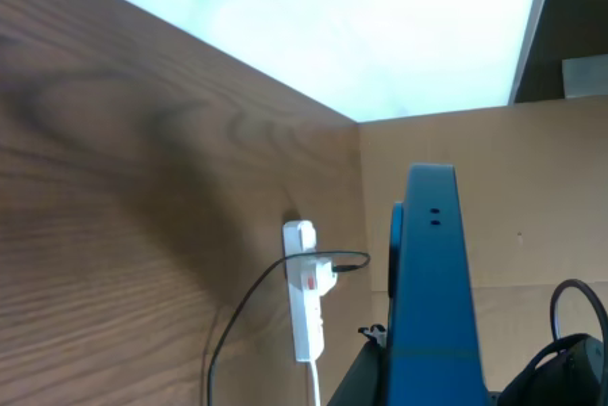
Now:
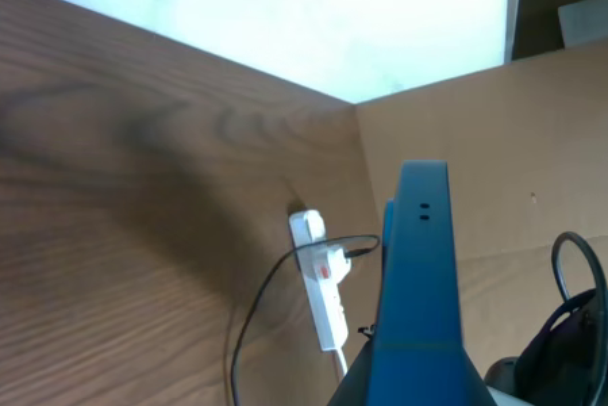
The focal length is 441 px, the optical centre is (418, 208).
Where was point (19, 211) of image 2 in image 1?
[38, 186]
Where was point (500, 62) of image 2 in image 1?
[504, 103]
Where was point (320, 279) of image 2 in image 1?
[305, 289]
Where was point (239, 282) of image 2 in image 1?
[229, 282]
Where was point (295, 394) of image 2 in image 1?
[265, 401]
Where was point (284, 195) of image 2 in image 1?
[281, 203]
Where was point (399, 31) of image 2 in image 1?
[415, 63]
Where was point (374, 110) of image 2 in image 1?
[377, 131]
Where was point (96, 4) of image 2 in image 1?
[139, 0]
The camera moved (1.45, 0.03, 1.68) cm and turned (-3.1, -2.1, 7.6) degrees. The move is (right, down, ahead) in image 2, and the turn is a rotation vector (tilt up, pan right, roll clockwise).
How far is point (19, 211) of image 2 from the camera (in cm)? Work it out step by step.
In image 1: (38, 186)
Lens distortion: small
Without the rotation = (38, 186) rotated by (3.1, 2.1, -7.6) degrees = (64, 211)
Shift in x = 64 − 19 = 45 px
Pixels from centre = 64 − 418 = -354 px
Depth = (focal length × move right − pixels from centre × move ahead) / shift = (441 × 1.45 − (-354) × 1.68) / 45 = (639.45 − (-594.72)) / 45 = 1234.17 / 45 = 27.4 cm
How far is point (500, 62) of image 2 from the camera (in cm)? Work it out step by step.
In image 1: (504, 103)
Lens distortion: small
Without the rotation = (504, 103) rotated by (3.1, 2.1, -7.6) degrees = (506, 65)
Shift in x = 506 − 500 = 6 px, too small to triangulate
Estimated depth ≈ 90.7 cm
